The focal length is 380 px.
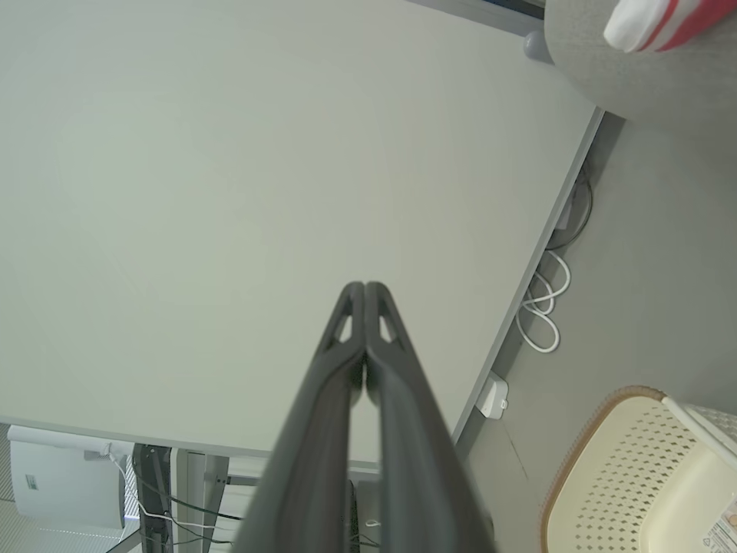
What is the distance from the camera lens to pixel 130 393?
2.639 feet

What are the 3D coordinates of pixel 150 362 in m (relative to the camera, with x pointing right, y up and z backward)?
(-0.452, -0.179, -0.775)

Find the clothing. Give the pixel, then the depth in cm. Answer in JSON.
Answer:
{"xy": [656, 22], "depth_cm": 16.8}

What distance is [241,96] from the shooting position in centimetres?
57.9

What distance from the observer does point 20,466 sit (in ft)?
3.011

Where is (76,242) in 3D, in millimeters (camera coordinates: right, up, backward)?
(-519, 61, -654)

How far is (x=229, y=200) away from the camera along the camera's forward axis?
64.7cm

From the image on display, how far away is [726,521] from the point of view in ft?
1.297

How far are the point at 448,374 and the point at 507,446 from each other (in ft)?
0.690

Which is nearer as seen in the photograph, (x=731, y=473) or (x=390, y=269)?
(x=731, y=473)

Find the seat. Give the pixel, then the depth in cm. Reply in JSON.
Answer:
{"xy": [724, 92], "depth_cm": 19.6}

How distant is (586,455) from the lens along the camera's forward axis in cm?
45.2

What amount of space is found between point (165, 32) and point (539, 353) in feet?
2.891

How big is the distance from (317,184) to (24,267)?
1.836 feet

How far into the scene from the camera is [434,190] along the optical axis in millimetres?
669

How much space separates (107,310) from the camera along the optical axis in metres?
0.717

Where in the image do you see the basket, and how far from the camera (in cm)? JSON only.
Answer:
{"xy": [632, 468], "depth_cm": 46.0}

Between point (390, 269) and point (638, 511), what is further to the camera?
point (390, 269)

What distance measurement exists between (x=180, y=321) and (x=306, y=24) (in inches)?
22.58
